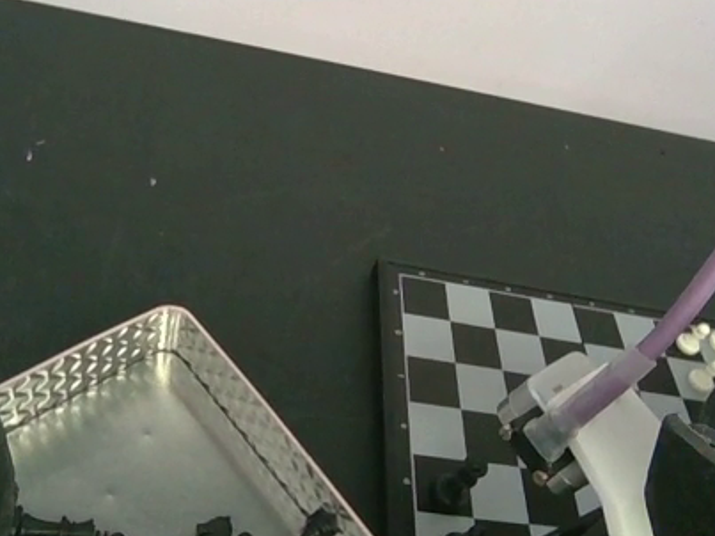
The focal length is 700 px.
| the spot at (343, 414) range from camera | 41cm. |
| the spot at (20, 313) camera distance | 39cm. |
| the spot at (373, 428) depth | 41cm. |
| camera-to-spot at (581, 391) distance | 25cm. |
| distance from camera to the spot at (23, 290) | 40cm. |
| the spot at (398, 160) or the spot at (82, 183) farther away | The spot at (398, 160). |
